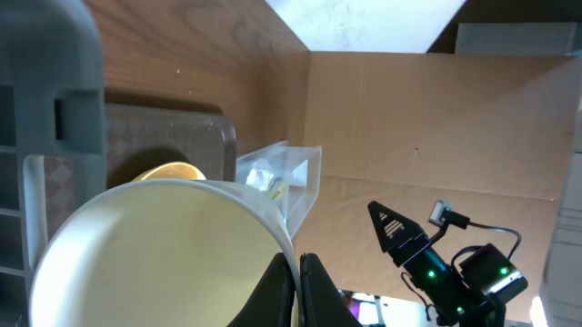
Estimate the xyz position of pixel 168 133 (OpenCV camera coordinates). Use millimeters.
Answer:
(-138, -35, 327)

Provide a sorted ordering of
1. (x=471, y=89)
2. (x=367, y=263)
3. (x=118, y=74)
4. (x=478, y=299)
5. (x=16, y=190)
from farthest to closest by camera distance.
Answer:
(x=367, y=263), (x=471, y=89), (x=478, y=299), (x=118, y=74), (x=16, y=190)

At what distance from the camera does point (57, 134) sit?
13.6 cm

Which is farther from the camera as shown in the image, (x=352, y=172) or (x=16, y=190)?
(x=352, y=172)

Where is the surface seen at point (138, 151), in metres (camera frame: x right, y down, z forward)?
(-0.151, -0.013, 0.286)

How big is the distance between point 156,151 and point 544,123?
0.980m

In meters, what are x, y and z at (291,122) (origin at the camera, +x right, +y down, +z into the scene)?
(-0.005, -0.118, 0.829)

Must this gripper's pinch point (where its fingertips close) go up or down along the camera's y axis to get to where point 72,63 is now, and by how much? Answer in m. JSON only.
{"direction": "up", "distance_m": 0.077}

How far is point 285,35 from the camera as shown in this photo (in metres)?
0.698

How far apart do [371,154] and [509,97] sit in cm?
41.1

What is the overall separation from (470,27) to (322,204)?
0.695 meters

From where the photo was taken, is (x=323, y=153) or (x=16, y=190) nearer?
(x=16, y=190)

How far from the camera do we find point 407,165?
93.0 centimetres

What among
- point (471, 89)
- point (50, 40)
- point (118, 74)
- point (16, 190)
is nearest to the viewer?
point (50, 40)

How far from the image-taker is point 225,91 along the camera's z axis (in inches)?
17.54

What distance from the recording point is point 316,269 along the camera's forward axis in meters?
0.079

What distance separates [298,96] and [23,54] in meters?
0.778

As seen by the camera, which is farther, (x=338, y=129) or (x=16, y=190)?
(x=338, y=129)

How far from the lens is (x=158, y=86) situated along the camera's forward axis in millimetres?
306

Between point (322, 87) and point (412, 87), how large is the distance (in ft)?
0.911

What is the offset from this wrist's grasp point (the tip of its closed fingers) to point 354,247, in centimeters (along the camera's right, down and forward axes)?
(21.2, 25.5, 92.8)

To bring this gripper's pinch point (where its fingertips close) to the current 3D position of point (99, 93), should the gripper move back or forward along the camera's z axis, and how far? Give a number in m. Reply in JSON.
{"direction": "forward", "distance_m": 0.036}

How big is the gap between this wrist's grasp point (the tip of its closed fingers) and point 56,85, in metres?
0.129

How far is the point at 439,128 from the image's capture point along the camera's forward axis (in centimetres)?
88.5

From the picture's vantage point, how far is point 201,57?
37.6 cm

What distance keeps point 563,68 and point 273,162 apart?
2.692 feet

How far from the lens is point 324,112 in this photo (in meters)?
0.982
